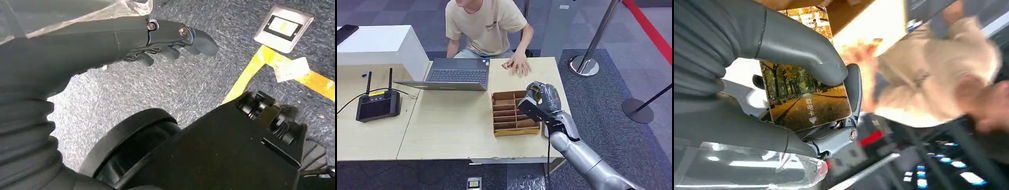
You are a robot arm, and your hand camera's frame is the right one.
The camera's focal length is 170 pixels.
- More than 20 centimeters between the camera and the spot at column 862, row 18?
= yes
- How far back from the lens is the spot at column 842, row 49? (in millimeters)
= 480
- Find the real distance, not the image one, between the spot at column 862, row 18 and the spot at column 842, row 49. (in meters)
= 0.102
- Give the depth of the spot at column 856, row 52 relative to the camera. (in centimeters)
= 50.9
